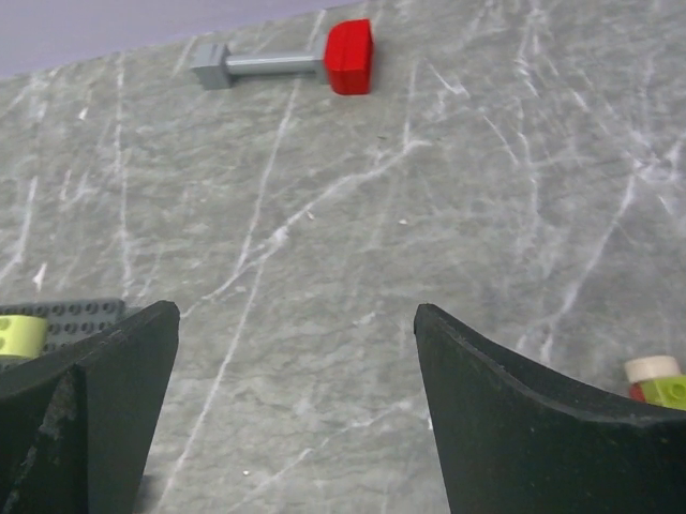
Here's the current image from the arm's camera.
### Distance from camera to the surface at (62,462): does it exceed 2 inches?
Yes

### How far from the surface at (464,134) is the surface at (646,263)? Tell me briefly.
roughly 6.6 inches

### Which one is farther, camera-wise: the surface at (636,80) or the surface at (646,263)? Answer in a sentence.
The farther one is the surface at (636,80).

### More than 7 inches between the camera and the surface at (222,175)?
Yes

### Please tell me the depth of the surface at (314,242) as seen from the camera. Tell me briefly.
15.0 inches or so.

